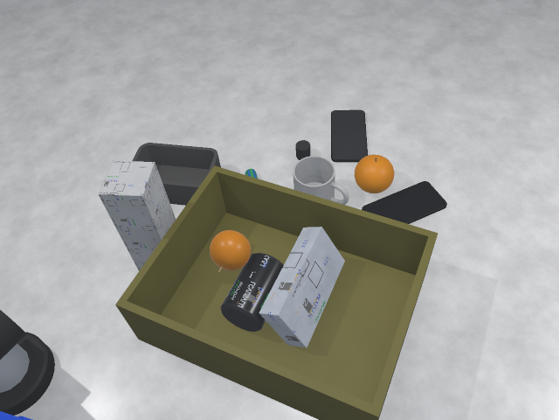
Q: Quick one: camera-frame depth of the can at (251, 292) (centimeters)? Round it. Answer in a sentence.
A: From where the picture was taken, the can at (251, 292) is about 79 cm away.
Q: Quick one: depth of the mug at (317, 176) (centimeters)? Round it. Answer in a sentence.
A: From where the picture was taken, the mug at (317, 176) is about 101 cm away.
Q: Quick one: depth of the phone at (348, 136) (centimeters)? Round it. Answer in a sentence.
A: From where the picture was taken, the phone at (348, 136) is about 109 cm away.
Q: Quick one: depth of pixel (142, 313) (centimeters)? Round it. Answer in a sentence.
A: From where the picture was taken, pixel (142, 313) is about 73 cm away.
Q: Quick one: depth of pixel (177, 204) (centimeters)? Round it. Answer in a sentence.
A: From where the picture was taken, pixel (177, 204) is about 101 cm away.
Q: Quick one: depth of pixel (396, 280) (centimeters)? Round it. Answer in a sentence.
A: From where the picture was taken, pixel (396, 280) is about 87 cm away.
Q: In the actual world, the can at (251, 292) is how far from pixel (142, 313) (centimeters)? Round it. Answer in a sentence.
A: The Euclidean distance from the can at (251, 292) to pixel (142, 313) measures 17 cm.
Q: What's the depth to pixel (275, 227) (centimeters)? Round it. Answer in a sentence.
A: Pixel (275, 227) sits 95 cm from the camera.
